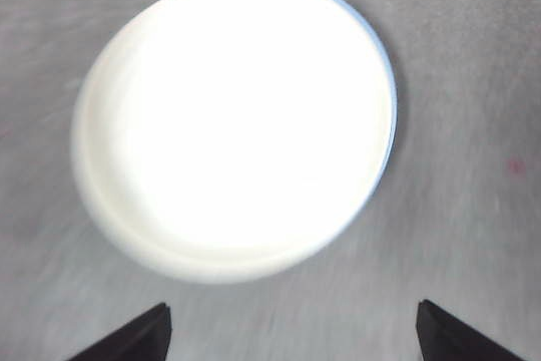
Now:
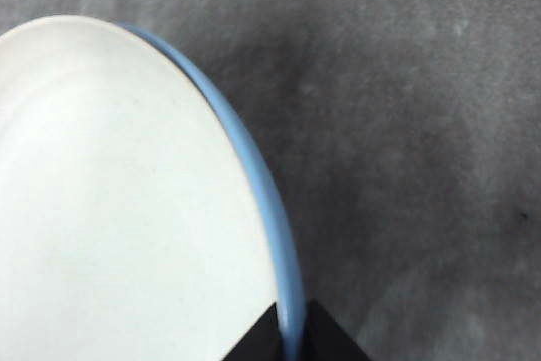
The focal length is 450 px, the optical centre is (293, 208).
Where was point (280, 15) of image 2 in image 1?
out of view
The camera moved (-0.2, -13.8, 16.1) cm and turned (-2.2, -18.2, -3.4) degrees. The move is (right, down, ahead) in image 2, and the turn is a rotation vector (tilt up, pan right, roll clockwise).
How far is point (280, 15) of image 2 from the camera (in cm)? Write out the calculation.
Same point in image 1: out of view, so can't triangulate
Depth ≈ 23.7 cm
